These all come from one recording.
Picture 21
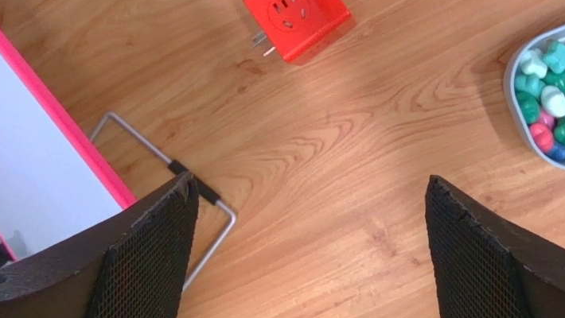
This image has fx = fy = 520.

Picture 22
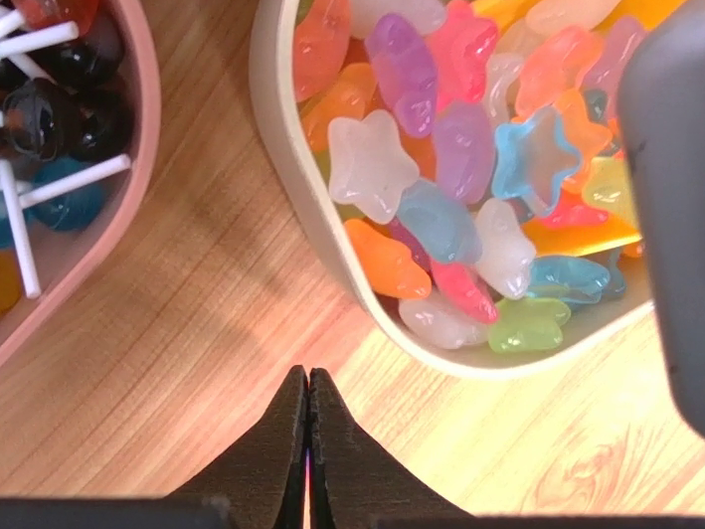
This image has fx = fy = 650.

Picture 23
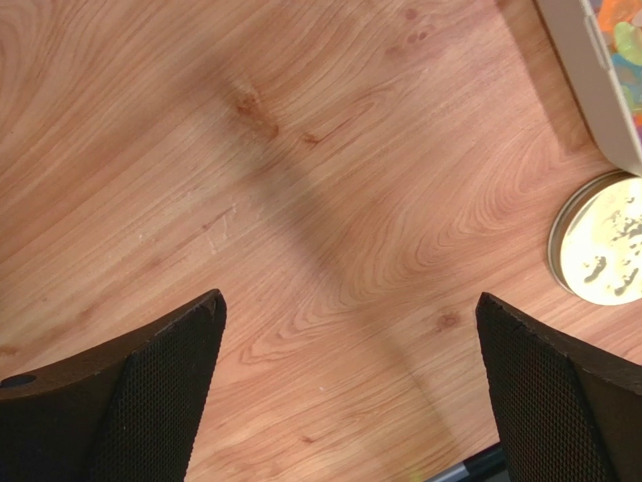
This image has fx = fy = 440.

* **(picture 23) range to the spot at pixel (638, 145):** 18.9 centimeters
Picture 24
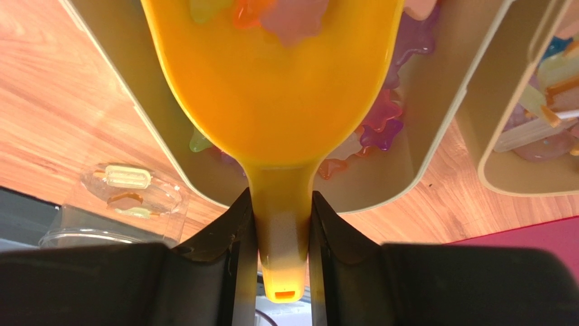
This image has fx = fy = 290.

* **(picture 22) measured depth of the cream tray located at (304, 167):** 11.9 centimeters
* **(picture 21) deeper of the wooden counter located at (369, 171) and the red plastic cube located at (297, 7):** the wooden counter
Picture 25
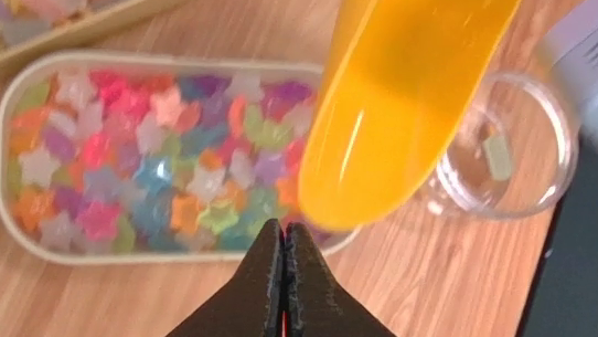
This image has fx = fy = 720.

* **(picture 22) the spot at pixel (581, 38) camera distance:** 13.9 centimeters
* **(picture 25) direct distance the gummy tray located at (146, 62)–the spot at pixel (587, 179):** 29.9 centimeters
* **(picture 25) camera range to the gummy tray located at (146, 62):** 36.9 centimeters
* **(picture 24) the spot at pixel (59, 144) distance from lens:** 18.1 centimeters
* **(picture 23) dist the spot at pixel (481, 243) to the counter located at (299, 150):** 12.0 centimeters
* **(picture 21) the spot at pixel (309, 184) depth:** 44.1 centimeters
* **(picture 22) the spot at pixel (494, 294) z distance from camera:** 14.6 centimeters
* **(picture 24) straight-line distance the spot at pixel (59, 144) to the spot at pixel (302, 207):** 16.9 centimeters
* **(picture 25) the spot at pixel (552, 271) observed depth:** 46.1 centimeters
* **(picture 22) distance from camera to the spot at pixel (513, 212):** 14.2 centimeters
